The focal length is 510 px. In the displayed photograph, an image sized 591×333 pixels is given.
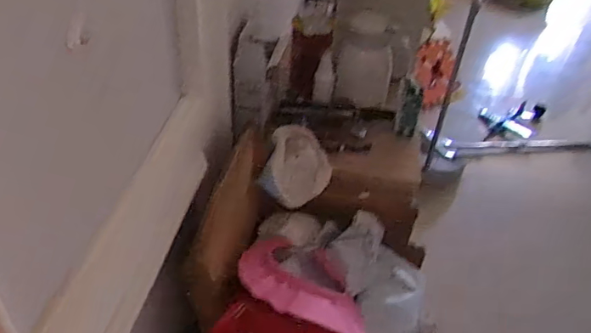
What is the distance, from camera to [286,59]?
1.193 meters

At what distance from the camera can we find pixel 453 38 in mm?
2704

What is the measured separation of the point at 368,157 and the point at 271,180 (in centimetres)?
29.6

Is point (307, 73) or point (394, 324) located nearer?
point (394, 324)

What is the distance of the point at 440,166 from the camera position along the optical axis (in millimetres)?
2377

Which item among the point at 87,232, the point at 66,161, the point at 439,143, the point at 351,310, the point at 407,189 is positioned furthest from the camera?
the point at 439,143

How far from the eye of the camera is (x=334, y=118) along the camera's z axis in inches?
48.89

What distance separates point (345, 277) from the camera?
1029 millimetres

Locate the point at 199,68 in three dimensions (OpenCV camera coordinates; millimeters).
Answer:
(-146, -150, 778)

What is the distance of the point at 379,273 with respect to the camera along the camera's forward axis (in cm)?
103.2

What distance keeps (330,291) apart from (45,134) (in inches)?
22.49

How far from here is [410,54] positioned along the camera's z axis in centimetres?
113.9

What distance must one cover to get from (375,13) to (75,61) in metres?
0.839

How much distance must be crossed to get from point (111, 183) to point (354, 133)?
75.9cm

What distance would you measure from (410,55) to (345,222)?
402 millimetres

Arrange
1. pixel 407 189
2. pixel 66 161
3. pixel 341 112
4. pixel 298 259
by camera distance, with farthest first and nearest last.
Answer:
pixel 341 112, pixel 407 189, pixel 298 259, pixel 66 161

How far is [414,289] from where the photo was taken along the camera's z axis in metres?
1.056

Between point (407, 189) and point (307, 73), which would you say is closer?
point (407, 189)

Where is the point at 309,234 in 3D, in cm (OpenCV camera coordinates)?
(3.0, 14.3, 108.1)

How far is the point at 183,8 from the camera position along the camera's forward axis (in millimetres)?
686

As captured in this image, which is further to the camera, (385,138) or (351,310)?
(385,138)

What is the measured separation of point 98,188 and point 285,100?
29.37 inches

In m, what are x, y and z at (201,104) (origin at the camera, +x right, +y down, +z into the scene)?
(-0.143, -0.095, 0.775)
